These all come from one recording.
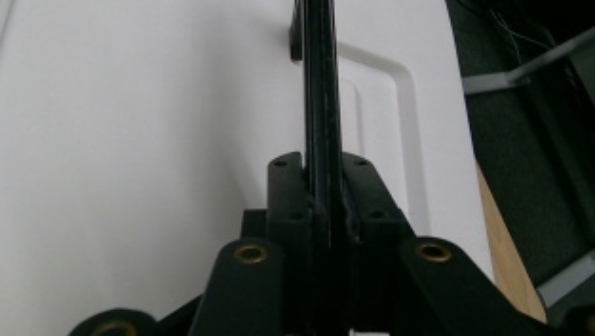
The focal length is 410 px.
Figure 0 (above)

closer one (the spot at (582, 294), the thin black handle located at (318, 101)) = the thin black handle located at (318, 101)
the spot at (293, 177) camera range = 0.10 metres
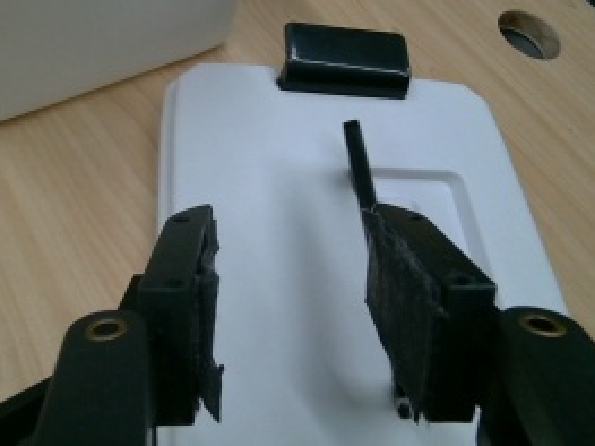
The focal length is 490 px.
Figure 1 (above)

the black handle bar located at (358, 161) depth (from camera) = 0.21 metres
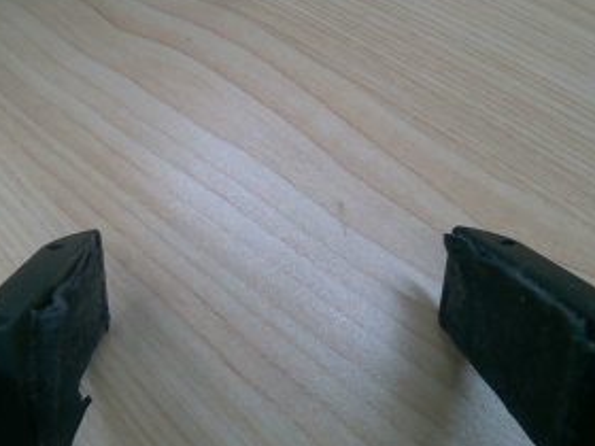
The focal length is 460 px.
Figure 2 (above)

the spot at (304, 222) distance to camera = 0.12 metres
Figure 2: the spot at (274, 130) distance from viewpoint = 0.13 metres
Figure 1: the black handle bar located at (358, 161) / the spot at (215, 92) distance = 0.08 metres
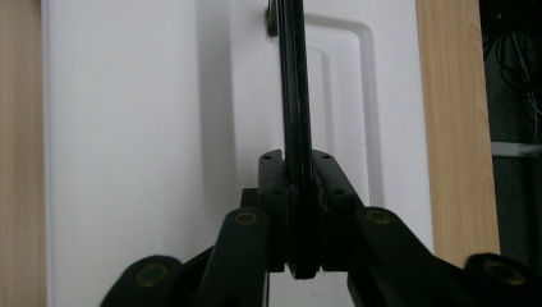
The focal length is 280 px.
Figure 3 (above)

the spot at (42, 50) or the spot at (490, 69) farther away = the spot at (490, 69)
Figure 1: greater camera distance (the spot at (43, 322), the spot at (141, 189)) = the spot at (141, 189)
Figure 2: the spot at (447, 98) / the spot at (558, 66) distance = 0.04 metres
